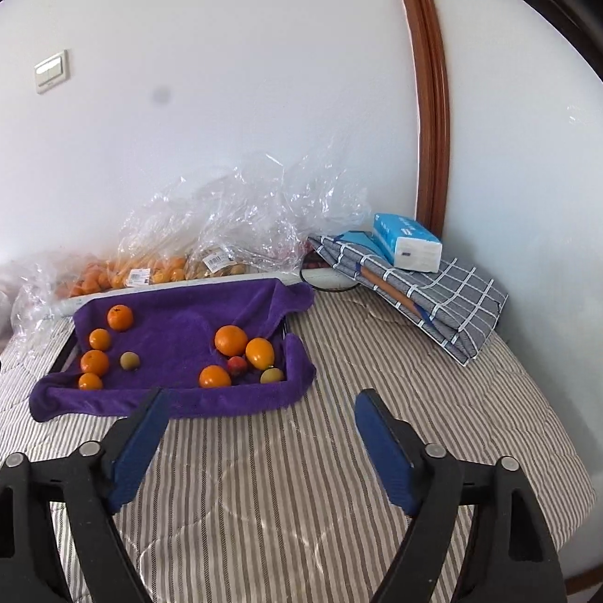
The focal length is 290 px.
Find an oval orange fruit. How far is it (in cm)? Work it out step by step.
Position in the image: (229, 340)
Edges: (224, 354), (237, 327)
Size in pixels = √((237 − 224)² + (354 − 327)²) = 30 px
True size ≈ 3.8 cm
Depth = focal length × true size / size in pixels = 290 × 3.8 / 30 = 36.7 cm
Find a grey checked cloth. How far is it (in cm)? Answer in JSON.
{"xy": [459, 302], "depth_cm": 37.0}
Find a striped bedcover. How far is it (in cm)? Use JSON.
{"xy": [271, 505], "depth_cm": 21.1}
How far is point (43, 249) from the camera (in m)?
0.541
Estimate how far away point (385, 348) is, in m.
0.351
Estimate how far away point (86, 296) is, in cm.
46.5
